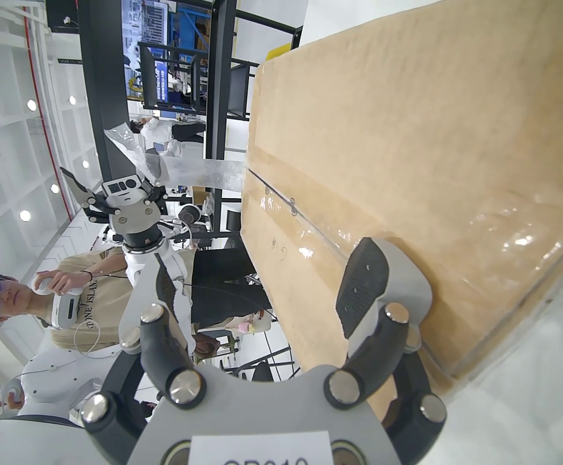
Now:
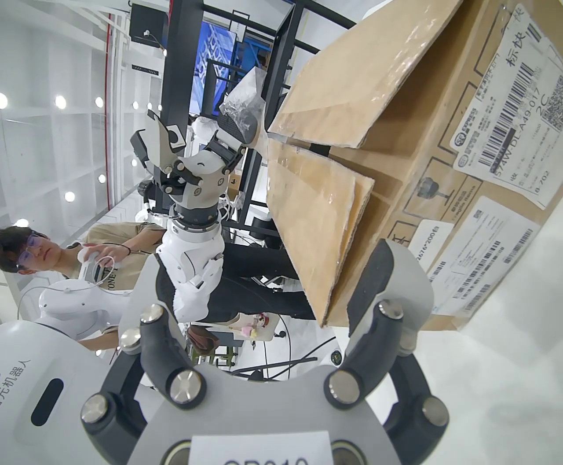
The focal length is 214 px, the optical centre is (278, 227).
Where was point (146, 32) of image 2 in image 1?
[66, 20]
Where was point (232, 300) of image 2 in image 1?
[222, 308]
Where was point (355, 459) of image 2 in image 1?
on the gripper
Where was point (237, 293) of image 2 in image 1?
[226, 300]
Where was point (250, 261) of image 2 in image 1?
[234, 263]
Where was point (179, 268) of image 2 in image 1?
hidden
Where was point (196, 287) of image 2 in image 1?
hidden
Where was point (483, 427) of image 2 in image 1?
out of view
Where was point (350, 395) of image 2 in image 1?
on the gripper
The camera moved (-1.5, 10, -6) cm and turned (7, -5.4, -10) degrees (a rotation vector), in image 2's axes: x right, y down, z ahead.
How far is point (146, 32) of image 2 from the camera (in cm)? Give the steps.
In image 1: (66, 20)
Lens distortion: too large to triangulate
Depth by eye ≈ 259.4 cm
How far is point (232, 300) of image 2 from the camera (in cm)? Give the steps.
In image 1: (222, 308)
Lens distortion: small
Without the rotation = (222, 308) rotated by (-7, 5.4, 10) degrees = (225, 327)
Parallax in y = 327 - 300 = 27 px
Pixels from centre = 327 - 227 = 100 px
Depth = (focal length · move down - pixels from centre · move ahead) / parallax = (214 · 10 - 100 · (-6)) / 27 = (2140 - (-600)) / 27 = 2740 / 27 = 101.5 cm
